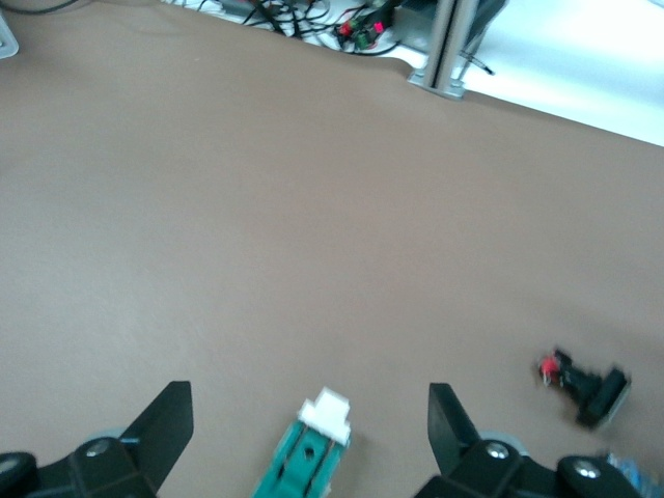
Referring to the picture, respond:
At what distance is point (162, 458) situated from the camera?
0.127 meters

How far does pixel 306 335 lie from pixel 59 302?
9.57 inches

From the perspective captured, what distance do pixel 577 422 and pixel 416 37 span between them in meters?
0.594

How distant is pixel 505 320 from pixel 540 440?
0.109m

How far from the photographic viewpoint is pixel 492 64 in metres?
0.648

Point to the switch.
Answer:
(308, 463)

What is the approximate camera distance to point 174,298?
0.394m

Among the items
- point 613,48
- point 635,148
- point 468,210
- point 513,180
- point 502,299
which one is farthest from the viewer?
point 613,48

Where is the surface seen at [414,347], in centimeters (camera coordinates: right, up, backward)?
(7.4, -8.7, -37.5)

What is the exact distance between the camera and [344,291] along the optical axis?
0.405m

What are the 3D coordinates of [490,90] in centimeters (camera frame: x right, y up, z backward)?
(23.5, 24.7, -60.7)

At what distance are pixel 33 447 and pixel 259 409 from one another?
0.585ft

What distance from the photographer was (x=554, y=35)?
0.707m

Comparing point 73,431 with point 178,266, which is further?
point 178,266

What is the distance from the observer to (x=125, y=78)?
58.9cm

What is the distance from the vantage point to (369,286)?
1.342ft

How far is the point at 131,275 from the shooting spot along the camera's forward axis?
40.6cm

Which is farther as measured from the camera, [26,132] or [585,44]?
[585,44]
